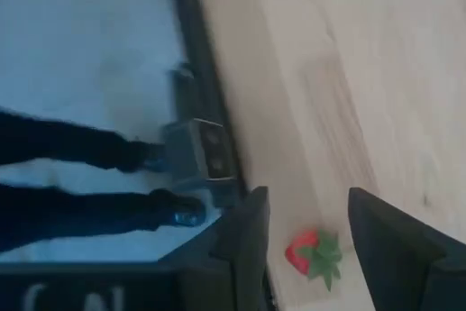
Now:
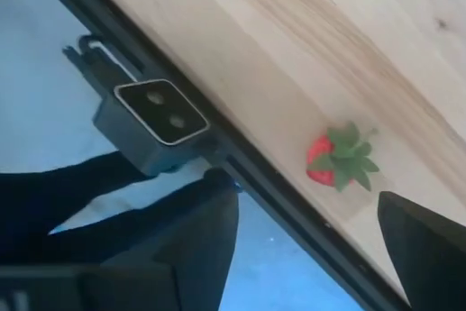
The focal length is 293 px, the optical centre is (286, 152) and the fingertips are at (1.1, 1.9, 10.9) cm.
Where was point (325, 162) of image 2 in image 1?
[306, 253]
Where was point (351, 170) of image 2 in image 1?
[324, 269]
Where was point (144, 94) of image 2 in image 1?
[206, 131]
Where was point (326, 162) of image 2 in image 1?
[307, 253]
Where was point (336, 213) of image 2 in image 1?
[288, 296]
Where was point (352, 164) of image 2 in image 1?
[325, 264]
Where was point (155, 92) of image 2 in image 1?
[214, 134]
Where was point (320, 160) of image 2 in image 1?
[303, 250]
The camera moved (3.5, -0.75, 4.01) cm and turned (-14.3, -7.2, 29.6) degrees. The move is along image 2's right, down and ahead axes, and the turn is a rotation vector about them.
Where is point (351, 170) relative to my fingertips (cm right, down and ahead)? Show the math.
Same point in image 1: (324, 269)
Lens distortion: small
Without the rotation = (324, 269) rotated by (14.3, 7.2, -29.6) degrees = (392, 154)
Parallax in x = 392 - 351 = 41 px
Pixels from centre = 392 - 286 = 106 px
Depth = (focal length * move right - pixels from centre * move ahead) / parallax = (293 * 3.5 - 106 * 4.01) / 41 = (1025.5 - 425.06) / 41 = 600.44 / 41 = 14.6 cm
Right of the camera = (x - centre x) * depth / focal length = (351 - 286) * 14.6 / 293 = 3.2 cm
Down from the camera = (y - centre y) * depth / focal length = (170 - 152) * 14.6 / 293 = 0.9 cm
From the fingertips = (right, down, depth) - fingertips = (3.2, 0.9, 14.6) - (1.1, 1.9, 10.9) = (2.1, -1.0, 3.7) cm
Between the fingers? no
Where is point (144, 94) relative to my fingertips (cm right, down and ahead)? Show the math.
Same point in image 1: (206, 131)
Lens distortion: small
Without the rotation = (206, 131) rotated by (14.3, 7.2, -29.6) degrees = (223, 94)
Parallax in x = 223 - 144 = 79 px
Pixels from centre = 223 - 286 = -63 px
Depth = (focal length * move right - pixels from centre * move ahead) / parallax = (293 * 3.5 - (-63) * 4.01) / 79 = (1025.5 - (-252.63)) / 79 = 1278.13 / 79 = 16.2 cm
Right of the camera = (x - centre x) * depth / focal length = (144 - 286) * 16.2 / 293 = -7.9 cm
Down from the camera = (y - centre y) * depth / focal length = (94 - 152) * 16.2 / 293 = -3.2 cm
From the fingertips = (right, down, depth) - fingertips = (-7.9, -3.2, 16.2) - (1.1, 1.9, 10.9) = (-9.0, -5.1, 5.3) cm
Between the fingers? no
